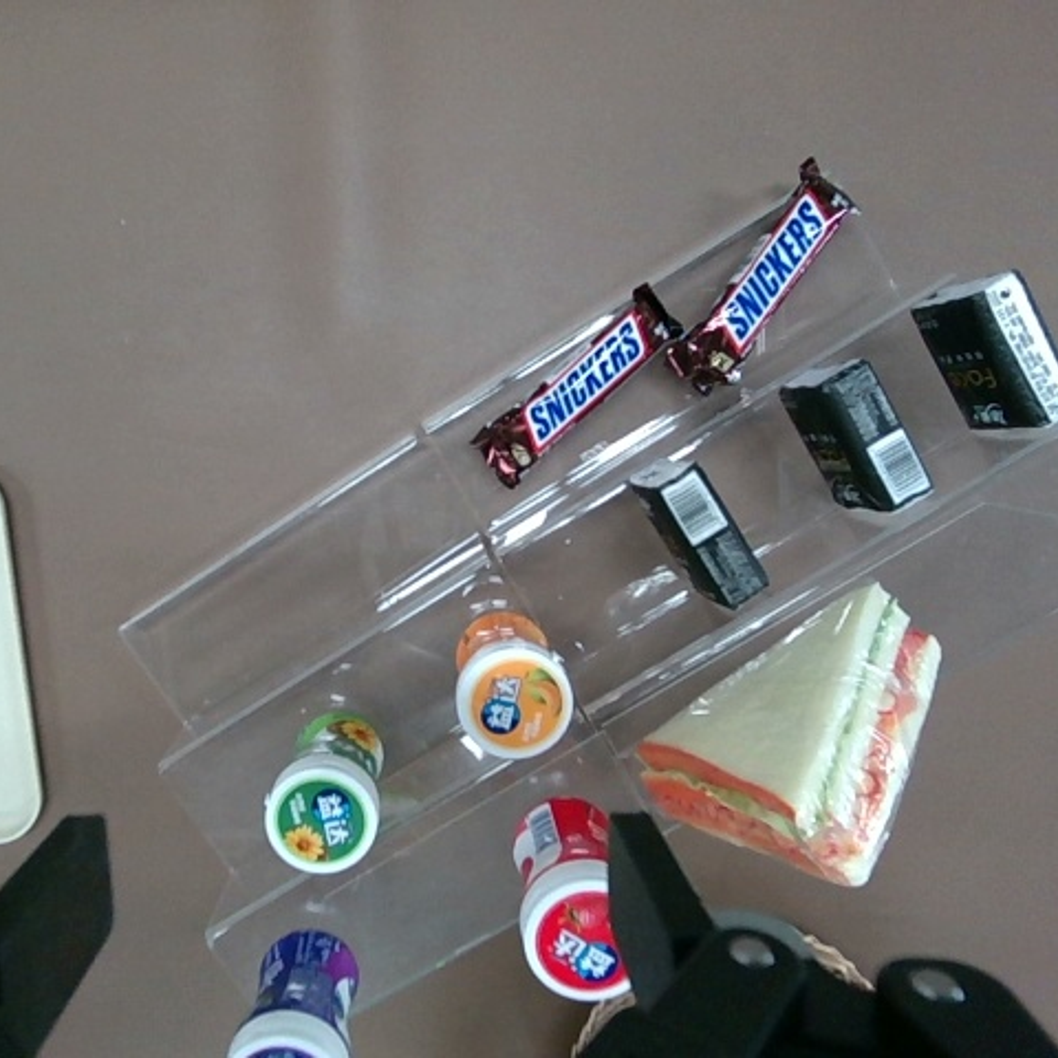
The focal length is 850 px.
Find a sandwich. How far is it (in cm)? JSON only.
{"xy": [785, 761], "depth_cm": 33.1}
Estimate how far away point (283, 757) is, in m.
0.58
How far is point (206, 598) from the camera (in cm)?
57.4
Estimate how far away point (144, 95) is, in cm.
53.6
